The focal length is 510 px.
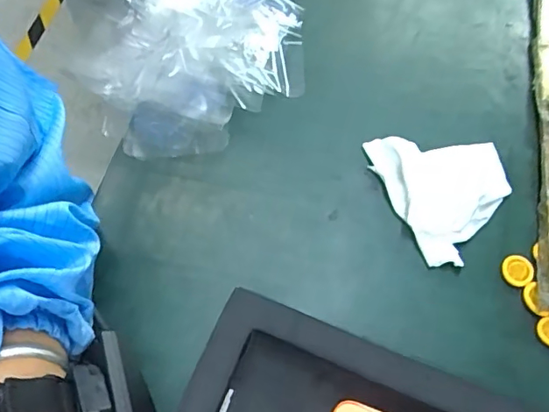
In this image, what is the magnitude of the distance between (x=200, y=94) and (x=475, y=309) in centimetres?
24.4

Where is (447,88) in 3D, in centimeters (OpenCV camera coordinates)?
(14.2, -9.6, 42.1)

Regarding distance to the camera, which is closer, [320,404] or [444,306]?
[320,404]

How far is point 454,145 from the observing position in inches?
15.41

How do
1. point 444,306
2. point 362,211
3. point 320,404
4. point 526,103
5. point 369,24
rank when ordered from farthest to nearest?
1. point 369,24
2. point 526,103
3. point 362,211
4. point 444,306
5. point 320,404

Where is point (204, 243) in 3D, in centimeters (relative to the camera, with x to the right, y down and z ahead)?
(-4.8, 2.5, 34.8)

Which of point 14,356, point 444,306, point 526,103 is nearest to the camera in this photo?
point 14,356

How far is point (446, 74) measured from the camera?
428 millimetres

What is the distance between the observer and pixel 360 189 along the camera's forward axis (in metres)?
0.372

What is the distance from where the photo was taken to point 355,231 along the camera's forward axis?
354 mm

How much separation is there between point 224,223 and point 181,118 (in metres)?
0.092

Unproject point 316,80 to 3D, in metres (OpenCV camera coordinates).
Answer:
(0.034, -0.102, 0.415)

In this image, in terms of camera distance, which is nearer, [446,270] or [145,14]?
[446,270]

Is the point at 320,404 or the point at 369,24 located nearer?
the point at 320,404

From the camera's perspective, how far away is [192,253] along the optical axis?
0.346 metres

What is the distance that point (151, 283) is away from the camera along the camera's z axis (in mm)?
339

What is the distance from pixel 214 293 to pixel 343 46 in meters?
0.239

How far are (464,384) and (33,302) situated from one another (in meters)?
0.232

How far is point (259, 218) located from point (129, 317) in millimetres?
108

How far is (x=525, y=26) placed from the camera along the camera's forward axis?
0.449 m

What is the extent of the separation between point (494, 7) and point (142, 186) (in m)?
0.348

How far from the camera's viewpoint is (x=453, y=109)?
0.411 metres

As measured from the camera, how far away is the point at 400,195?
0.363m
